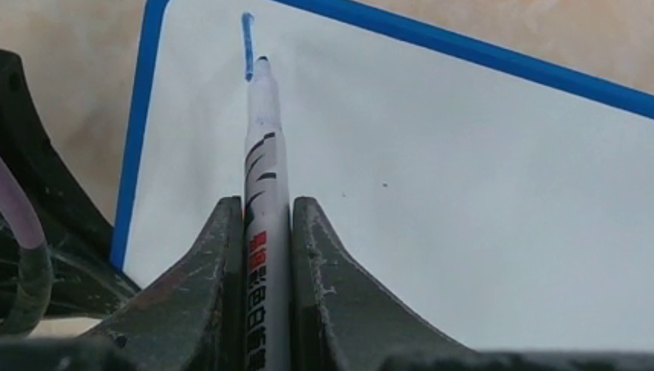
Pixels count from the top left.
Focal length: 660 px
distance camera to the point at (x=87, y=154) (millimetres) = 338
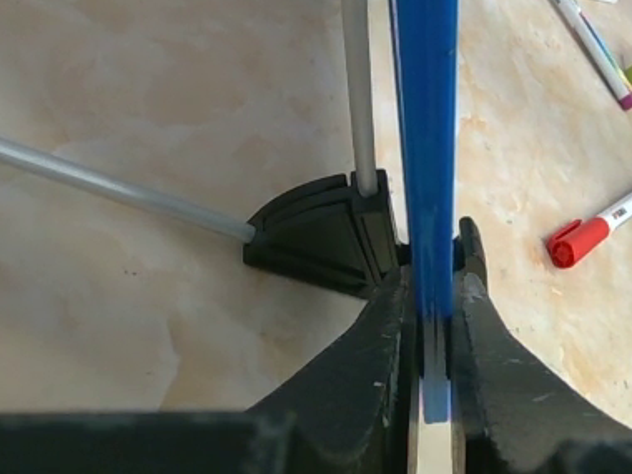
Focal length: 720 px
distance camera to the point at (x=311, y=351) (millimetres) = 101
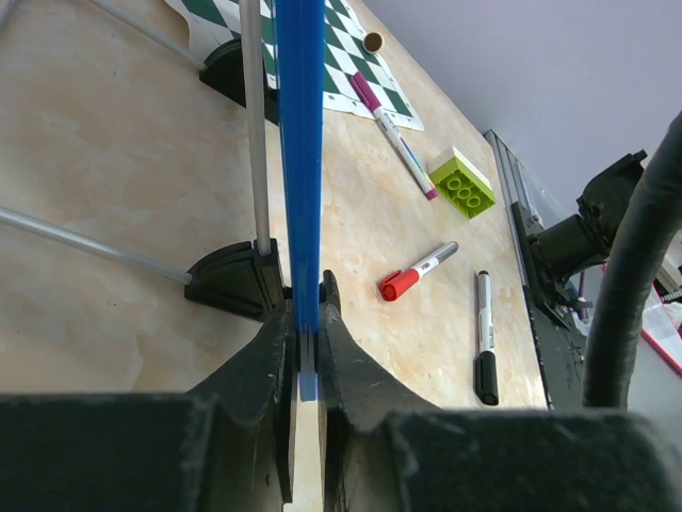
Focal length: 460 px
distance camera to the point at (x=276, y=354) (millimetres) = 98
